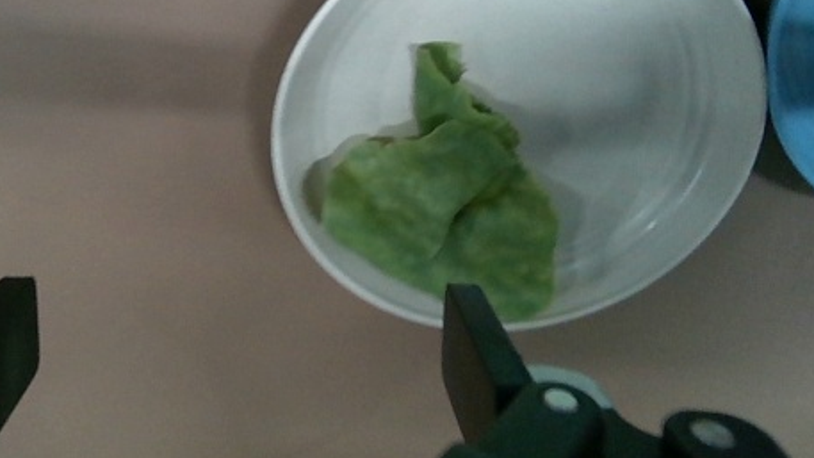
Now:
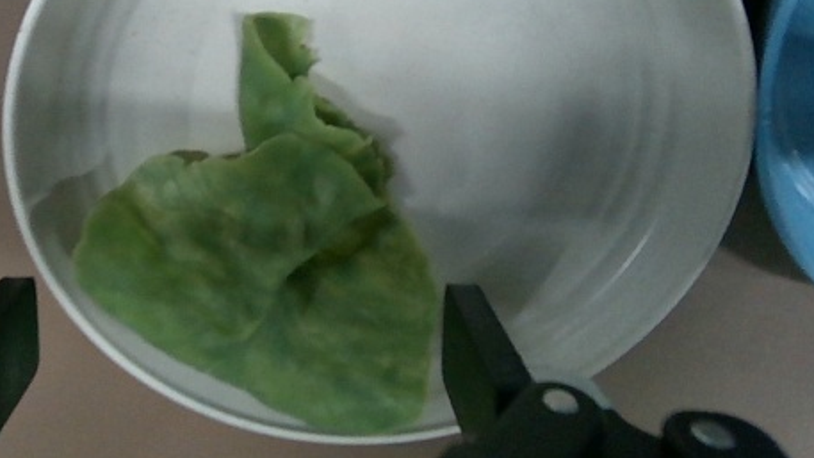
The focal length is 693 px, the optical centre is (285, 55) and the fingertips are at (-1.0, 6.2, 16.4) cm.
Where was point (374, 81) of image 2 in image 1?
[504, 80]
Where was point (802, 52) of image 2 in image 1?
[799, 35]
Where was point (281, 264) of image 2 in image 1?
[451, 207]
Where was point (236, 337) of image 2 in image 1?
[425, 257]
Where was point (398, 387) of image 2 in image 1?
[534, 286]
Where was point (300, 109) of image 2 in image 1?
[459, 103]
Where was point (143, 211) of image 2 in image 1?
[355, 178]
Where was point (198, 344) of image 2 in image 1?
[402, 263]
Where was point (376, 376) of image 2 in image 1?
[519, 279]
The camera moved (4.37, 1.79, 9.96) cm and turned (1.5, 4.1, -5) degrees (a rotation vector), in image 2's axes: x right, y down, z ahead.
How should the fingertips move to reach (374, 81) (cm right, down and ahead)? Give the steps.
Match in image 1: (504, 80)
Lens distortion: small
Without the rotation = (504, 80) rotated by (-1.5, -4.1, 5) degrees = (447, 114)
Disparity in x = 447 - 374 = 73 px
Pixels from centre = 447 - 285 = 162 px
Depth = (focal length · move right - pixels from centre · move ahead) / disparity = (693 · 4.37 - 162 · 9.96) / 73 = (3028.41 - 1613.52) / 73 = 1414.89 / 73 = 19.4 cm
Right of the camera = (x - centre x) · depth / focal length = (374 - 285) · 19.4 / 693 = 2.5 cm
Down from the camera = (y - centre y) · depth / focal length = (81 - 55) · 19.4 / 693 = 0.7 cm
Offset = (right, down, depth) - fingertips = (2.5, 0.7, 19.4) - (-1.0, 6.2, 16.4) = (3.5, -5.5, 3.0) cm
Would closing now pinch that exact spot? no
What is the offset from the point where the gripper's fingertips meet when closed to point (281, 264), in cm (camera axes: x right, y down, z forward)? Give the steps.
Match in image 1: (451, 207)
Lens distortion: small
Without the rotation = (451, 207) rotated by (-1.5, -4.1, 5) degrees = (386, 236)
Disparity in x = 386 - 281 = 105 px
Pixels from centre = 386 - 285 = 101 px
Depth = (focal length · move right - pixels from centre · move ahead) / disparity = (693 · 4.37 - 101 · 9.96) / 105 = (3028.41 - 1005.96) / 105 = 2022.45 / 105 = 19.3 cm
Right of the camera = (x - centre x) · depth / focal length = (281 - 285) · 19.3 / 693 = -0.1 cm
Down from the camera = (y - centre y) · depth / focal length = (264 - 55) · 19.3 / 693 = 5.8 cm
Offset = (right, down, depth) - fingertips = (-0.1, 5.8, 19.3) - (-1.0, 6.2, 16.4) = (0.9, -0.4, 2.9) cm
Would closing now pinch that exact spot? no
